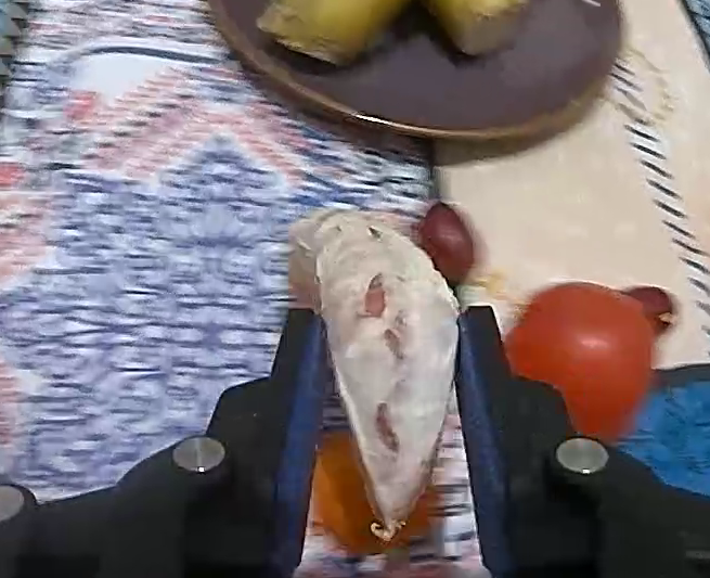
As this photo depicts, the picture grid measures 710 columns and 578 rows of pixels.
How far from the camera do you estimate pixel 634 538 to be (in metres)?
0.065

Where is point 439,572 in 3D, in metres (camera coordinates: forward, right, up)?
(0.169, 0.021, -0.078)

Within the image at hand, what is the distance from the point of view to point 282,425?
90 millimetres

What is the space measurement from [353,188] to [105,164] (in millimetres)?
87

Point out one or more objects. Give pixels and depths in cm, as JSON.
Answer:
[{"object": "dark round plate", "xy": [500, 68], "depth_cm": 26.5}]

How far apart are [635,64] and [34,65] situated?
0.901 feet

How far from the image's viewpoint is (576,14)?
28.2 cm

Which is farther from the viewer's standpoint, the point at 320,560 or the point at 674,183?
the point at 674,183

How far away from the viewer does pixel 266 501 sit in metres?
0.079

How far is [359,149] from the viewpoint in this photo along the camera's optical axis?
0.238 meters

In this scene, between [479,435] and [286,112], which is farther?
[286,112]

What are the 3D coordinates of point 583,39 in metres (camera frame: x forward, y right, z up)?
(0.272, 0.103, 0.110)

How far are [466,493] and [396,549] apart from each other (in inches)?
1.03

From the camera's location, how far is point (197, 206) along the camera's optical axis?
0.218 m

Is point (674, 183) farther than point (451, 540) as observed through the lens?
Yes

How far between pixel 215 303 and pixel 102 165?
6.5cm

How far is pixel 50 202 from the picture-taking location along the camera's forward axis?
0.209 meters

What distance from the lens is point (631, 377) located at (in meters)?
0.168
